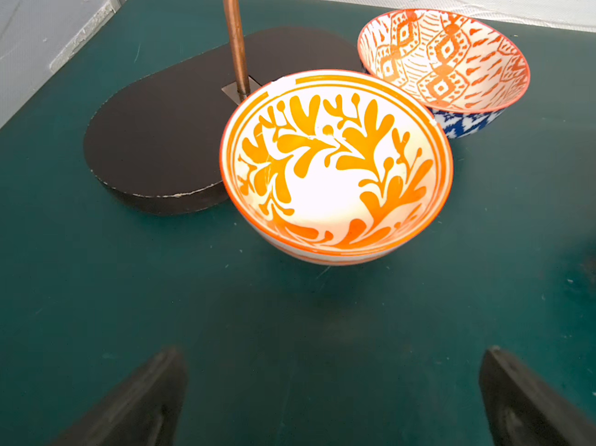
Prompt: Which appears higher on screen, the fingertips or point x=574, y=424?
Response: the fingertips

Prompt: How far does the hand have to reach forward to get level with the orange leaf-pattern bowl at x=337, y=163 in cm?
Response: 10.9 cm

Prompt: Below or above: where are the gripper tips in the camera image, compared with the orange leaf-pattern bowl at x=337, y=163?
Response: below

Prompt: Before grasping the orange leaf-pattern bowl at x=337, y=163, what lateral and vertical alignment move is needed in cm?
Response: 0.1 cm to the right and 2.0 cm up

